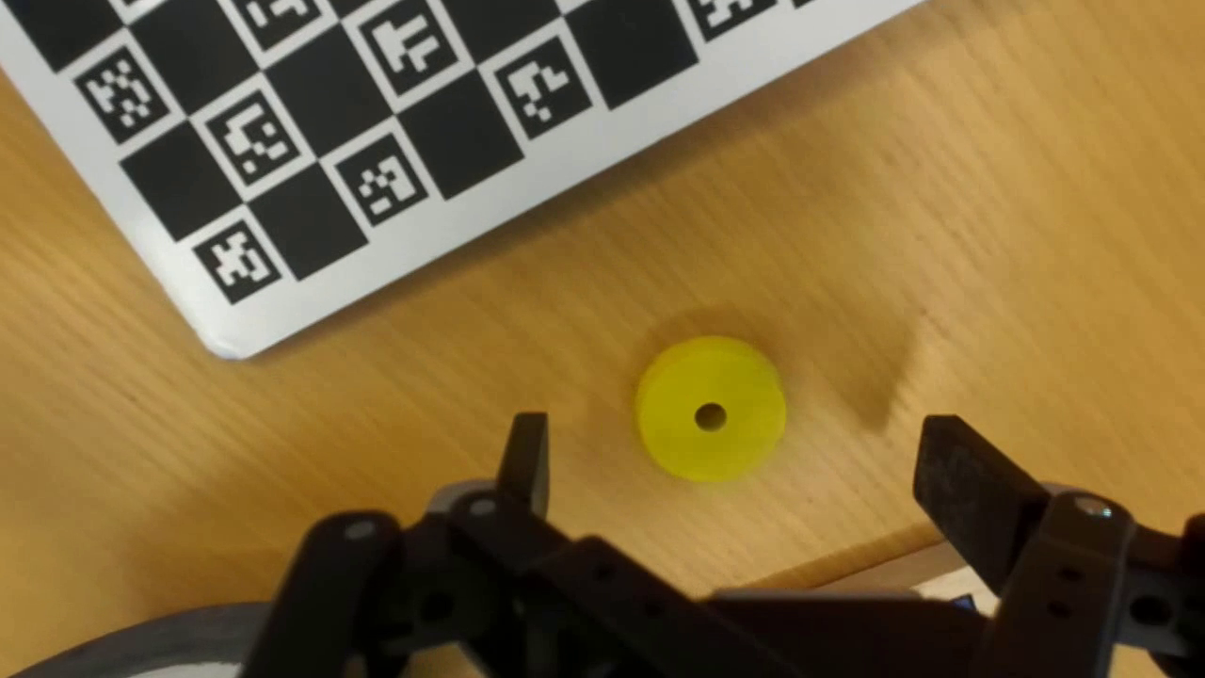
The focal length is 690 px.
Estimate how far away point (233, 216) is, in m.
0.155
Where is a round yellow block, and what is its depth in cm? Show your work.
Pixel: (709, 394)
Endpoints: (635, 408), (785, 408)
Size in pixels = 785 - 635 = 150 px
Real size ≈ 3.5 cm
Distance from the camera = focal length * real size / size in pixels = 690 * 3.5 / 150 = 16.1 cm
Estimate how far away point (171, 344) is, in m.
0.172
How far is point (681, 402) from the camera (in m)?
0.163
